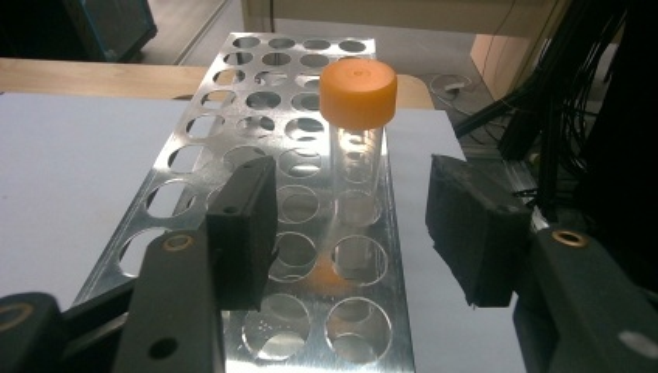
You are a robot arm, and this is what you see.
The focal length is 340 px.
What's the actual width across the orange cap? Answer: 2.1 cm
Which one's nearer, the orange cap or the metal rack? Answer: the orange cap
